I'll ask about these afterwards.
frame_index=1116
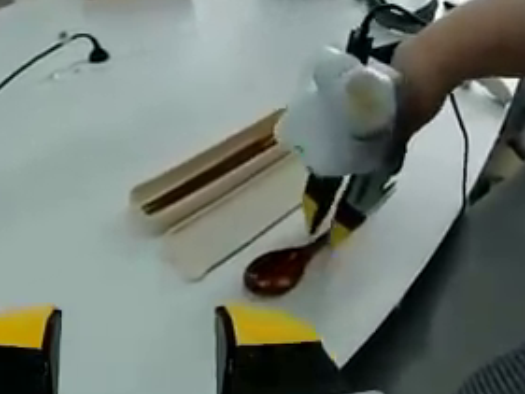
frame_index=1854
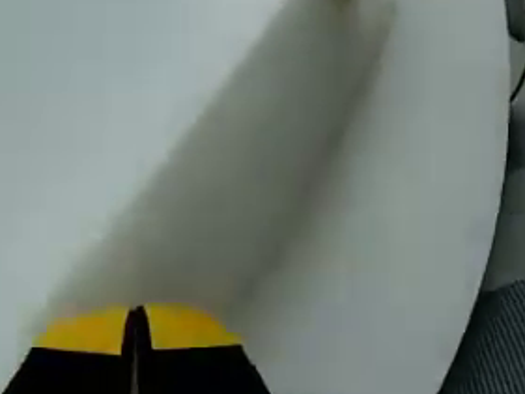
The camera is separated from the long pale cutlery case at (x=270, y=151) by 7.2 inches.
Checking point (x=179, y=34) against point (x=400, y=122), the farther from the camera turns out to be point (x=400, y=122).
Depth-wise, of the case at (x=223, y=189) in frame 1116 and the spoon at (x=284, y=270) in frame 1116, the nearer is the spoon.
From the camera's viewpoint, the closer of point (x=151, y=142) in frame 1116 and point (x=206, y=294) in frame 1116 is point (x=206, y=294) in frame 1116.
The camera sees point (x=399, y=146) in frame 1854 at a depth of 8.4 inches.
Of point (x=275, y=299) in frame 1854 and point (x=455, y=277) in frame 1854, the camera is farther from point (x=455, y=277) in frame 1854.
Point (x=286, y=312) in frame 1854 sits 6.7 inches from the camera.
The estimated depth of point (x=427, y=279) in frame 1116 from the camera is 14.4 inches.
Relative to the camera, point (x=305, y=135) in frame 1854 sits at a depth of 7.6 inches.
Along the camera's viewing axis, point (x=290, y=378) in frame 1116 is 3.3 inches out.
